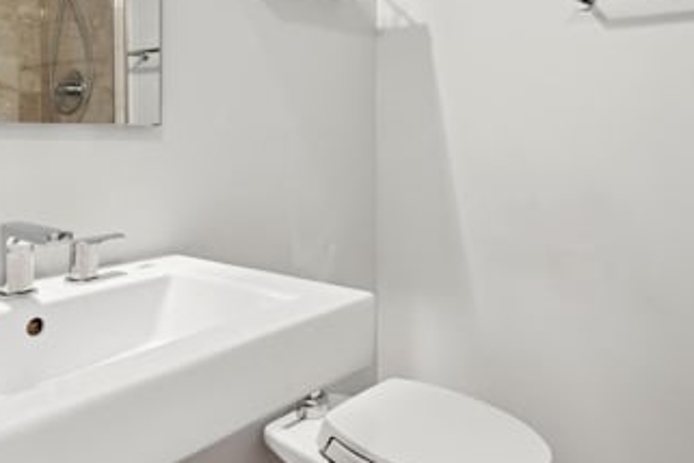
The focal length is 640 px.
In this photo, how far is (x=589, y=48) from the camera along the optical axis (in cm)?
145

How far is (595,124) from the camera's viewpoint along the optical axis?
147 cm

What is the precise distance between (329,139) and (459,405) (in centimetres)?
74

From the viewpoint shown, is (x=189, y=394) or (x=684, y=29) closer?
(x=189, y=394)

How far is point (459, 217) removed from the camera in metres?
1.74

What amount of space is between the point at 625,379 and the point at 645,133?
0.58 meters

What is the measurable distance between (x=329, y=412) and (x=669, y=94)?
1036mm

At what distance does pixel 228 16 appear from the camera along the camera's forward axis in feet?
4.58

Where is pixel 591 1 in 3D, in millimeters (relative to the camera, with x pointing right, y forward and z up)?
(574, 1410, 540)

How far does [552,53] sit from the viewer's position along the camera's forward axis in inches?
59.4

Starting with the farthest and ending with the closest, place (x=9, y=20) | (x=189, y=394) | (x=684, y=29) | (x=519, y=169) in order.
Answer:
(x=519, y=169) > (x=684, y=29) > (x=9, y=20) > (x=189, y=394)

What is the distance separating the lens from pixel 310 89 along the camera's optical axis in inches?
64.0

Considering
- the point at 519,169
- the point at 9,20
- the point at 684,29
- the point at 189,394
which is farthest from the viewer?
the point at 519,169

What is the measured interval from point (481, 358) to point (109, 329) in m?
1.02

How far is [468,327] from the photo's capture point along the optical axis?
5.79 feet

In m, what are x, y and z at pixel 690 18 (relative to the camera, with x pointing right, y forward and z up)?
(0.75, 1.30, 0.46)

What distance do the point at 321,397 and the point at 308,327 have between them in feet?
2.63

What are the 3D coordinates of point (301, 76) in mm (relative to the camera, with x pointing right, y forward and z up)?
(-114, 1596, 396)

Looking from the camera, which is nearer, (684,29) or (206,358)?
(206,358)

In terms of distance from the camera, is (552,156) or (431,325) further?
(431,325)

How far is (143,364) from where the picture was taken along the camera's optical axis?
0.70 meters

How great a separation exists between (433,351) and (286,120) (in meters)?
0.78

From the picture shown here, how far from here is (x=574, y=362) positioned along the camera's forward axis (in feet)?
5.20
